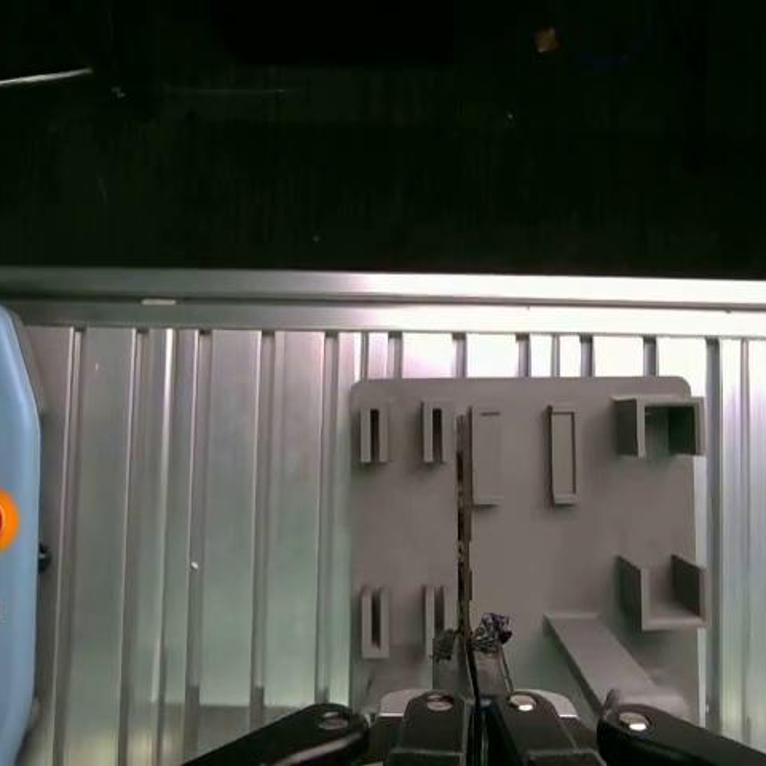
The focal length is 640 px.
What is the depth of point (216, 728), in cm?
38.1
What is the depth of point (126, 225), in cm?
116.0
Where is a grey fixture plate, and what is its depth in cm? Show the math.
Position in the image: (532, 551)
Edges: (353, 547), (693, 544)
Size in the image = sqrt((693 - 353)^2 + (547 - 544)^2) = 340 px
Actual size ≈ 20.4 cm
Depth = focal length * actual size / size in the image = 640 * 20.4 / 340 = 38.4 cm
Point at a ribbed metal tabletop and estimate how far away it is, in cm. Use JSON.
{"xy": [238, 529], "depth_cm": 38.6}
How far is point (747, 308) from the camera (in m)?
0.395
